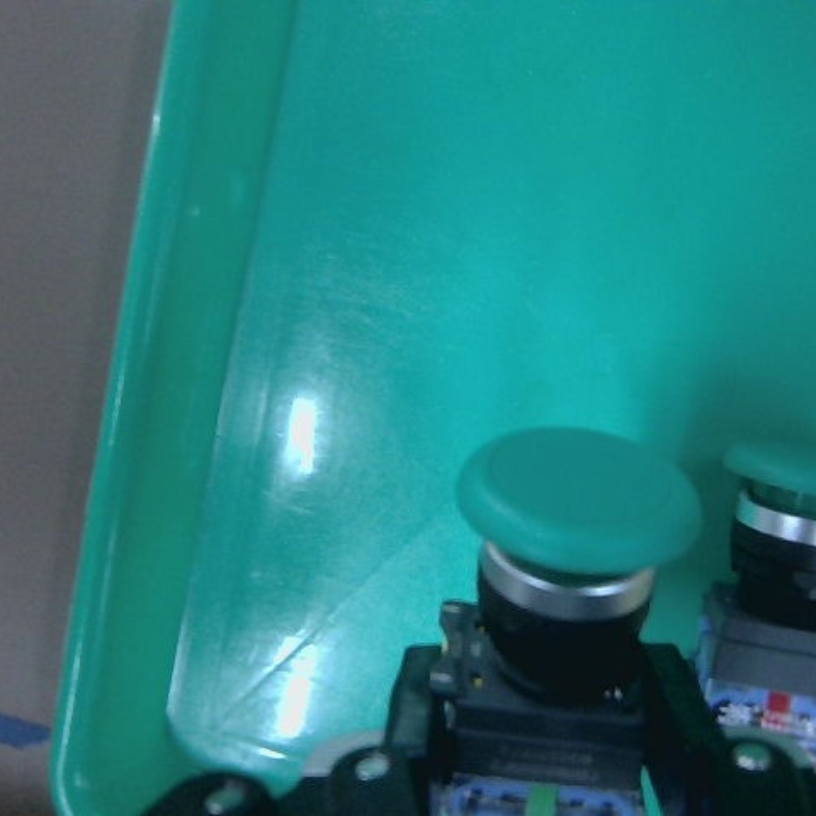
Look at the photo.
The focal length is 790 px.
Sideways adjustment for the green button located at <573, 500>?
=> right: 4 millimeters
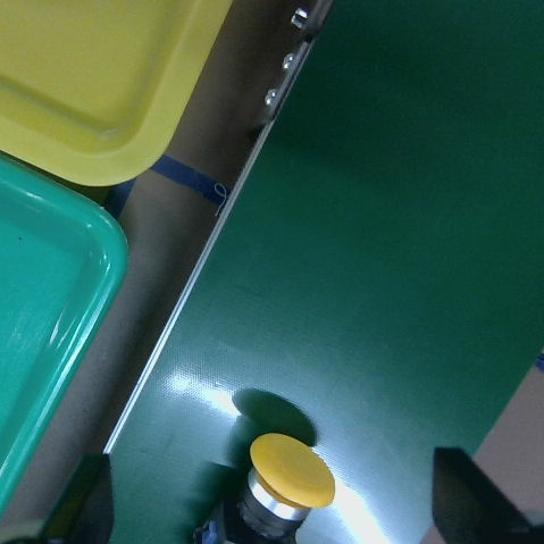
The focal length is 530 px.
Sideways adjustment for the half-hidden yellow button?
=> right: 14 millimeters
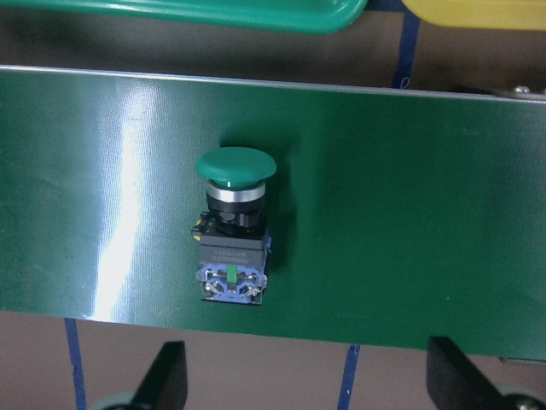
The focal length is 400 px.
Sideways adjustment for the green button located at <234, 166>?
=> left: 31 millimeters
